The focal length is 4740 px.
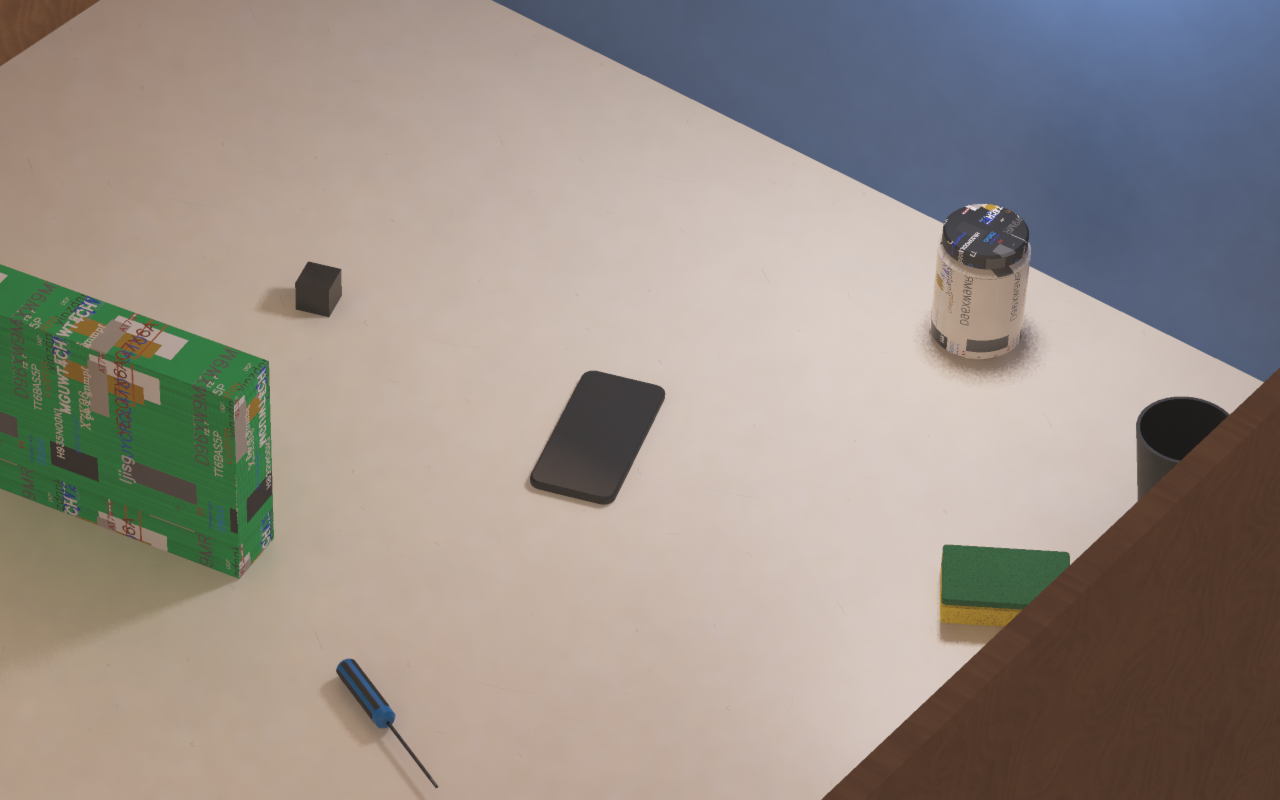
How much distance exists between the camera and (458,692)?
3635 millimetres

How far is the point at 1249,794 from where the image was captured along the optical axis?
3.370 metres

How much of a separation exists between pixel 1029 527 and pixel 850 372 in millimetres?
231

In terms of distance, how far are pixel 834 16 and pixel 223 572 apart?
0.744m

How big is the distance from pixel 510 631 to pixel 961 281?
503mm

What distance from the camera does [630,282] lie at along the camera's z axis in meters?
4.012

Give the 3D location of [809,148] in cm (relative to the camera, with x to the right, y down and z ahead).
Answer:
(14.8, -22.0, 414.3)

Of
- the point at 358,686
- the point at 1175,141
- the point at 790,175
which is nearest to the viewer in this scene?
the point at 358,686

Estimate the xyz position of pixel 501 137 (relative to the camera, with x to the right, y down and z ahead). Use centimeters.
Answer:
(-12.2, -23.0, 415.7)

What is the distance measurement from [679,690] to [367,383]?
43.5 centimetres

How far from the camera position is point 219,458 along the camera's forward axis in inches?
143.56

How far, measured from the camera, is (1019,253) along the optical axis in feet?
12.751

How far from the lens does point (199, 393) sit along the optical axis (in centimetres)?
361.2

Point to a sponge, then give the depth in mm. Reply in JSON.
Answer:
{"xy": [993, 582], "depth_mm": 3707}

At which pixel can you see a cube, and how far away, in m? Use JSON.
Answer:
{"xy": [318, 289], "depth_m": 3.949}

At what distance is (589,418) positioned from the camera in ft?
12.686

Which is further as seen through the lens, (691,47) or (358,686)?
(691,47)

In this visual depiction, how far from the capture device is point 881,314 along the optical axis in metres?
3.991

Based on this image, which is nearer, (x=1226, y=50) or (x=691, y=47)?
(x=1226, y=50)
